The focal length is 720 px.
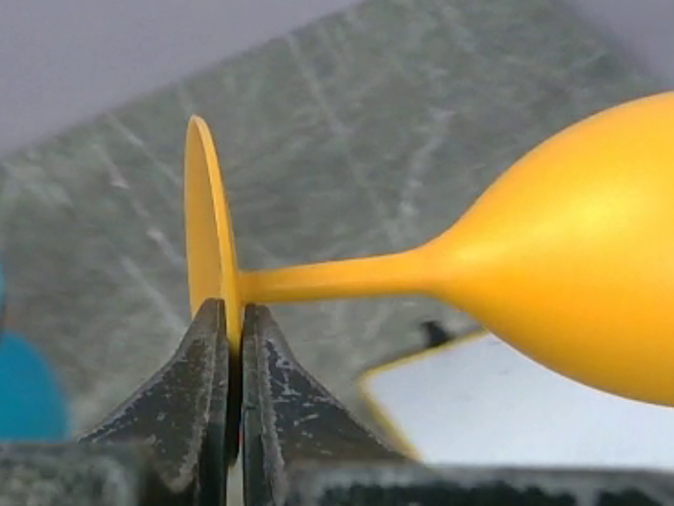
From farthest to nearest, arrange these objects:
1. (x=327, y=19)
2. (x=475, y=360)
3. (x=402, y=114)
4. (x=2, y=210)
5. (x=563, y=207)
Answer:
(x=327, y=19) > (x=402, y=114) > (x=2, y=210) > (x=475, y=360) > (x=563, y=207)

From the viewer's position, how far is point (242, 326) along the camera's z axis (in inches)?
5.16

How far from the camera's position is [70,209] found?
0.676 m

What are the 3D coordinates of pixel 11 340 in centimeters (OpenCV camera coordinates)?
(-16.7, 4.6, 35.2)

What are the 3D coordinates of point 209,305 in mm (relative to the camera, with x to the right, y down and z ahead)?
(-25, 10, 137)

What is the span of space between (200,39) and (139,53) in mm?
76

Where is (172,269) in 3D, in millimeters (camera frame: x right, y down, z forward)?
(-155, 16, 663)

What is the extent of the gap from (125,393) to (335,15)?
1.745ft

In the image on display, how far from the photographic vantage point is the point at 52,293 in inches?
24.73

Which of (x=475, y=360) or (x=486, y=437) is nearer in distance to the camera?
(x=486, y=437)

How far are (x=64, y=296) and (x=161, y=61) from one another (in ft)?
0.919

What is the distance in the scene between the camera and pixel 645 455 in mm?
519

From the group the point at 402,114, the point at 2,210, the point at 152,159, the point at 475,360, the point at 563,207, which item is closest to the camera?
the point at 563,207

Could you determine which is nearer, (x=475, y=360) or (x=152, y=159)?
(x=475, y=360)

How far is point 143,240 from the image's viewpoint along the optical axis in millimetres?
672

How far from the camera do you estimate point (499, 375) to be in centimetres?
60.3

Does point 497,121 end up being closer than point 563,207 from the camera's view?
No

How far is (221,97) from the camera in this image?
0.781 m

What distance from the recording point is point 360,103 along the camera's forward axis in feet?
2.655

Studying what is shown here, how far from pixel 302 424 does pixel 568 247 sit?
9.0cm

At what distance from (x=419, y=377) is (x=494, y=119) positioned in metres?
0.351

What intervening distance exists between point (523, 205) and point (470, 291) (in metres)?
0.022

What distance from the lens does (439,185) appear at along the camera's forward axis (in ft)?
2.514
